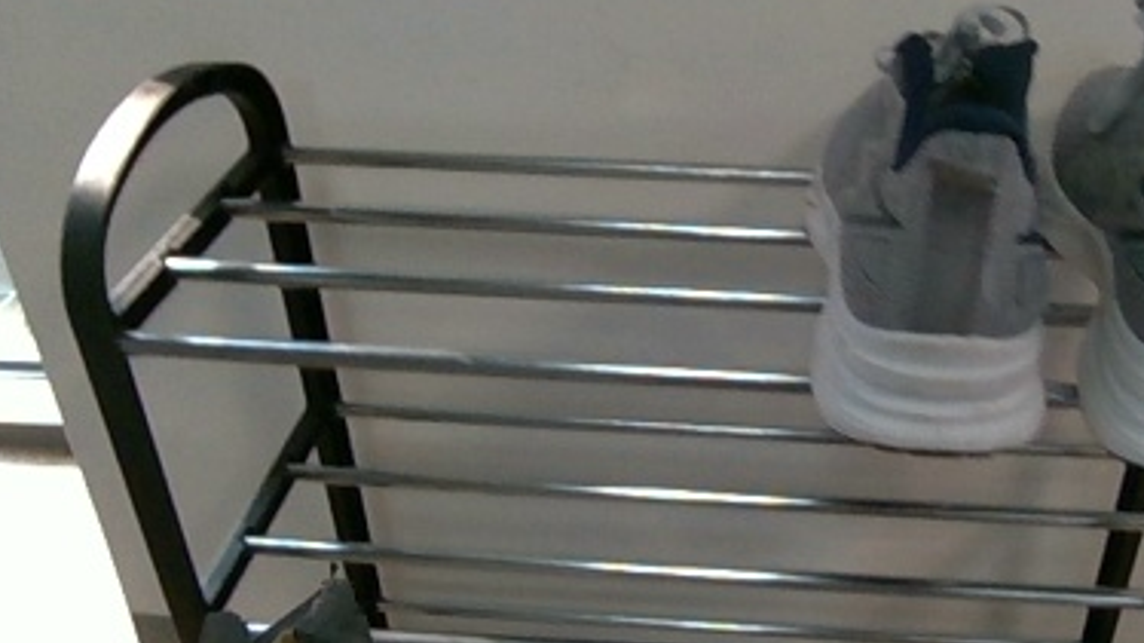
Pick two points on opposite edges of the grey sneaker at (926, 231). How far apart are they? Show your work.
Real size ≈ 14.2 cm
Opposite edges: (922, 36), (931, 449)
Size in the image = √((931 - 922)² + (449 - 36)²) = 413 px
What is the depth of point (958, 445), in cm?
38.9
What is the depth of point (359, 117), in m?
0.570
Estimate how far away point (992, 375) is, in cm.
37.7
